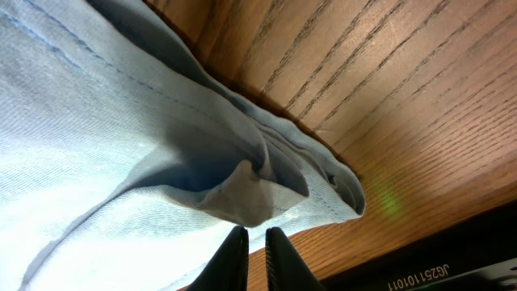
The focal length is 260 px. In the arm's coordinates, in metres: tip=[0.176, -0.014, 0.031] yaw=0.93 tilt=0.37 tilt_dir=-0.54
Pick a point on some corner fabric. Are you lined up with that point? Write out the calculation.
Corner fabric: pixel (148, 161)
Where the gripper would land: (253, 189)
Offset right in the picture ~ -0.045 m
Offset up in the picture ~ 0.007 m
Picture right, in the arm's axes = (cos(yaw), sin(yaw)) = (cos(0.93), sin(0.93)) = (0.598, 0.802)
Picture up, in the arm's axes = (-sin(yaw), cos(yaw)) = (-0.802, 0.598)
Move = offset right * picture right + offset up * picture up = -0.045 * (0.598, 0.802) + 0.007 * (-0.802, 0.598) = (-0.033, -0.032) m
Target = tip + move = (0.176, -0.014) + (-0.033, -0.032) = (0.143, -0.046) m
Distance to move = sqrt((-0.033)**2 + (-0.032)**2) = 0.046 m
Lined up (within 0.02 m)? 0.046 >= 0.02, so no
